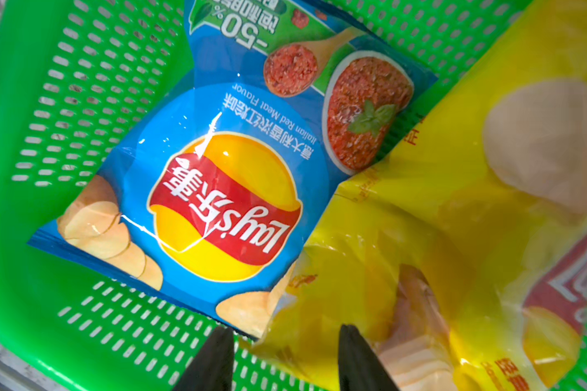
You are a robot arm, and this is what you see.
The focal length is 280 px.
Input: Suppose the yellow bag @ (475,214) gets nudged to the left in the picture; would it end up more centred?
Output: yes
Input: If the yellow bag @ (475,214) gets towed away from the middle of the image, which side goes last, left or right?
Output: left
